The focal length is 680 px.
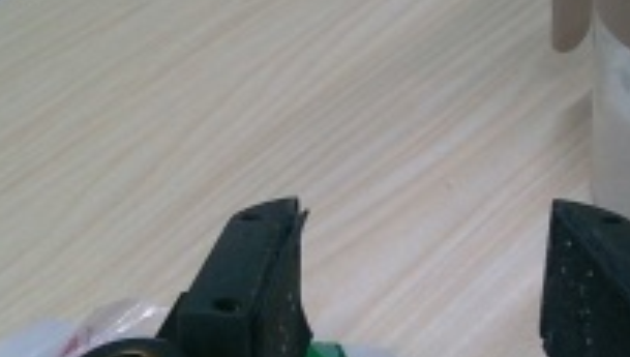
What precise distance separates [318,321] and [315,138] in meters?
0.091

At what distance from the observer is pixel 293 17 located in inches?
14.11

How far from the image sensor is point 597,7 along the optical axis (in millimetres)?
168

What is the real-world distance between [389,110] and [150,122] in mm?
118

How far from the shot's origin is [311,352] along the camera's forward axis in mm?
173

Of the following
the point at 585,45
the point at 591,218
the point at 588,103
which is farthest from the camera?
the point at 585,45

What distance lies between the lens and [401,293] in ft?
0.731

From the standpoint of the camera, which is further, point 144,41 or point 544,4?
point 144,41

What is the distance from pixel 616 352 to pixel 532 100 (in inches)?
7.86

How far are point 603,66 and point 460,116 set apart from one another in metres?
0.097

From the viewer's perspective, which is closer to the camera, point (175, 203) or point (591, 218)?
point (591, 218)

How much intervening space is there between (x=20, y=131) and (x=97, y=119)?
4.5cm

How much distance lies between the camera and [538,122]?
0.843 feet

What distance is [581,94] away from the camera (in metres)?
0.260

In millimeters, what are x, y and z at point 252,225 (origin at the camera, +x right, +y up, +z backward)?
(-9, -7, -103)

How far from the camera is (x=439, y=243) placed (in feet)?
0.761

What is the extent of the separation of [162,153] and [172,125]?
0.017 meters

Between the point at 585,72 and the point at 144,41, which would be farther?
the point at 144,41

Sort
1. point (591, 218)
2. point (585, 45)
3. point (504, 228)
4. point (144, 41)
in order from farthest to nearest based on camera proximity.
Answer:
1. point (144, 41)
2. point (585, 45)
3. point (504, 228)
4. point (591, 218)

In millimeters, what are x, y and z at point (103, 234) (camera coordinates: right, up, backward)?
(-87, -24, -288)

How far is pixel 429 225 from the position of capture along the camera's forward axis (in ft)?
0.784

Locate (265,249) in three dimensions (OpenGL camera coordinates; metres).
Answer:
(-0.007, -0.010, -0.094)

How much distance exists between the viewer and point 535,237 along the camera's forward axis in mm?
222
